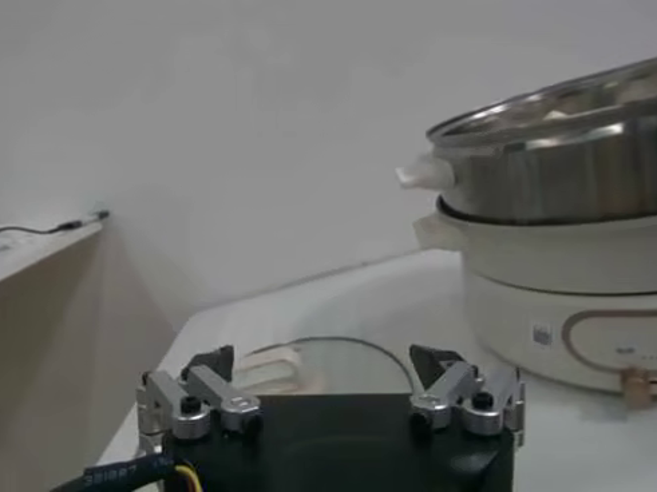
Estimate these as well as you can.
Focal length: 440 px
distance from camera to the spot at <308, 250> (cm) ... 77.3
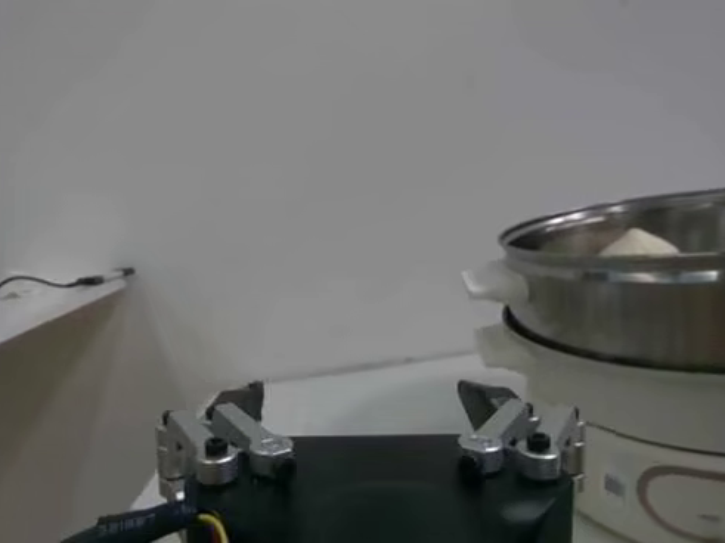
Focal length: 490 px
distance from camera to the spot at <78, 247> (cm) ... 74.5
